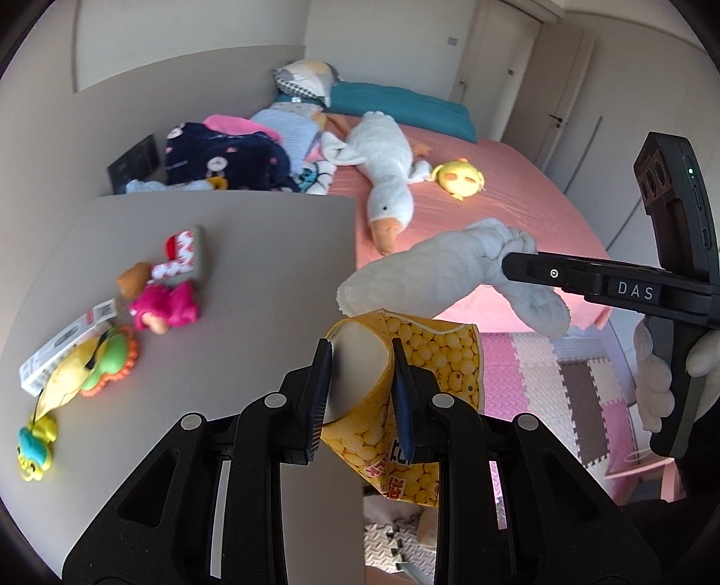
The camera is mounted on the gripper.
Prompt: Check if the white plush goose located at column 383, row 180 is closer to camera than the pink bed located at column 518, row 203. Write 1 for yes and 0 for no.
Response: 1

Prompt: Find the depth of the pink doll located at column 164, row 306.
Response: about 19.3 cm

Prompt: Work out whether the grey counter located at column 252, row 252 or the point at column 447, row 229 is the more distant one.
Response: the point at column 447, row 229

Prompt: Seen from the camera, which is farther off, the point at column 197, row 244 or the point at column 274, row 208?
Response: the point at column 274, row 208

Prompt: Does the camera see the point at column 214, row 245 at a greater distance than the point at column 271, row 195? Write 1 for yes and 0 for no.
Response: 0

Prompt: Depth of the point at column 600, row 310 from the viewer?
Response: about 109.9 cm

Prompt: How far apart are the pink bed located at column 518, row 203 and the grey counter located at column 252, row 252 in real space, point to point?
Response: about 130.0 cm

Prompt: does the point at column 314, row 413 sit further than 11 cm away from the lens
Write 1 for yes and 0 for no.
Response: 0

